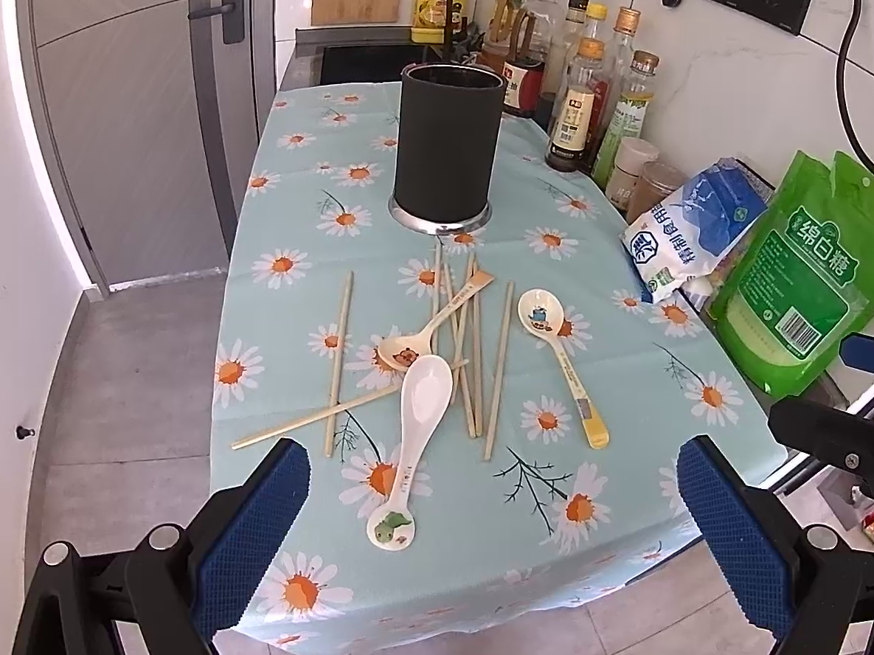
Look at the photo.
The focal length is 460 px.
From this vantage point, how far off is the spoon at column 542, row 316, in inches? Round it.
17in.
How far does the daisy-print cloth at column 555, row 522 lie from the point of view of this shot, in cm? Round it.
29cm.
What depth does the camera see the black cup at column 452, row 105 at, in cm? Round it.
40cm.
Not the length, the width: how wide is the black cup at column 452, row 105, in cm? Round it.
10cm.
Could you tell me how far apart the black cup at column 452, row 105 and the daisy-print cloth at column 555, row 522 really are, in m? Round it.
0.36m.
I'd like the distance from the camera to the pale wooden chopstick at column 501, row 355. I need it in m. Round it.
0.38m.
